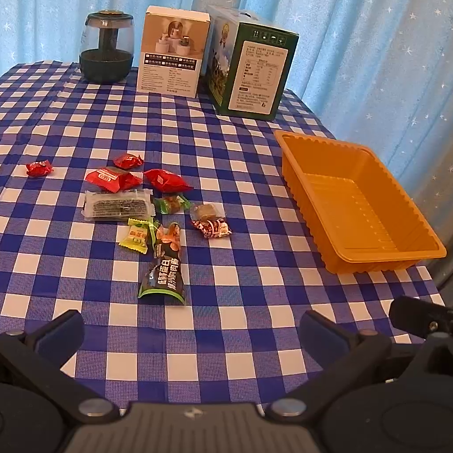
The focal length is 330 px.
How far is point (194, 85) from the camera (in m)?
0.671
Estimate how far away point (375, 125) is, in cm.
90.9
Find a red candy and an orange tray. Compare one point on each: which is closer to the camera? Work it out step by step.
Red candy: at (165, 181), depth ≈ 43.3 cm
Orange tray: at (364, 223), depth ≈ 48.9 cm
Depths: 43.3 < 48.9
Closer: red candy
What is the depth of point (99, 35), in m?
0.621
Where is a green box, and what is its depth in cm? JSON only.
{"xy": [246, 44], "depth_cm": 53.8}
